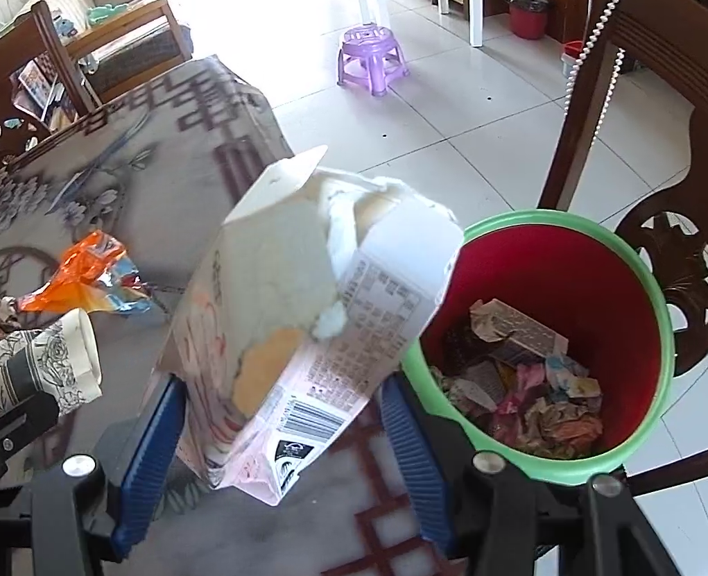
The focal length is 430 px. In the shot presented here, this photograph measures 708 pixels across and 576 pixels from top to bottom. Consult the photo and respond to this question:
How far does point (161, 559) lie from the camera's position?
228mm

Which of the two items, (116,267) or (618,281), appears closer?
(116,267)

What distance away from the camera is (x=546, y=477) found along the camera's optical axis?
24.0 centimetres

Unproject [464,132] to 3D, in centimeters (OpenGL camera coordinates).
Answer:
(43.5, 57.8, -150.9)

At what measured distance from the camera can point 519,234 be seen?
389 millimetres

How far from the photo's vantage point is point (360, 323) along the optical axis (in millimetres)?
97

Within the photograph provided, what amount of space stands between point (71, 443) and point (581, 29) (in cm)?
242.7

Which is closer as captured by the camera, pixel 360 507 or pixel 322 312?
pixel 322 312

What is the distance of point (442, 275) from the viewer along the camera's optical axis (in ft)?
0.317

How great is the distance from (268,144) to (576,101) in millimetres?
336

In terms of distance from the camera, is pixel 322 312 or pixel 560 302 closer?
pixel 322 312

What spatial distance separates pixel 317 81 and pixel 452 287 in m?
1.728

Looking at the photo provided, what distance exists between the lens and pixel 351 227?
93 millimetres

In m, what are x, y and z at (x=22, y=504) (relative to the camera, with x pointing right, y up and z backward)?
(-0.061, -0.043, -0.055)

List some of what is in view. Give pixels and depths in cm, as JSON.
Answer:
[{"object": "pink carton", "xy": [288, 324], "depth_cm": 9.0}, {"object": "bin", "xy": [565, 338], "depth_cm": 44.0}]

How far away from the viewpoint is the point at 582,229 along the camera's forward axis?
1.188 feet

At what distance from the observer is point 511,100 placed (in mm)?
1591

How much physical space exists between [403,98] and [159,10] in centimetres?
118.1
